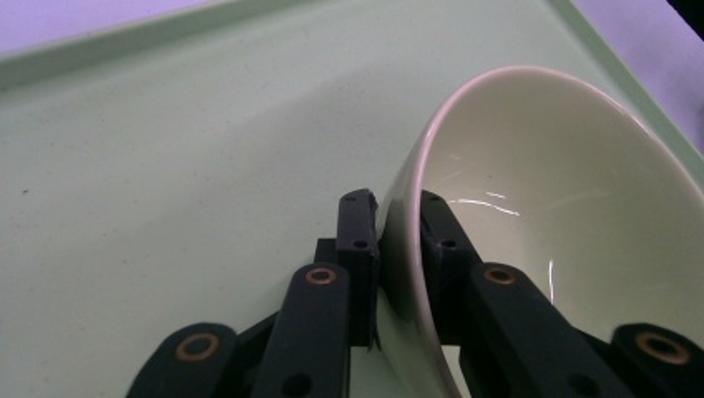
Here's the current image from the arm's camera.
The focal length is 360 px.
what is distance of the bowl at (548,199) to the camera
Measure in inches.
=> 5 in
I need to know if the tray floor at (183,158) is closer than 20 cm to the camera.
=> yes
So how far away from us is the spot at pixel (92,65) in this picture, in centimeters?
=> 12 cm
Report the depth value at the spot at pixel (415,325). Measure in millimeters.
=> 69 mm
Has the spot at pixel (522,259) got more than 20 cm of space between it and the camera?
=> no
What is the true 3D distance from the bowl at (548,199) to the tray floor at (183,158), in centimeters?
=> 13 cm
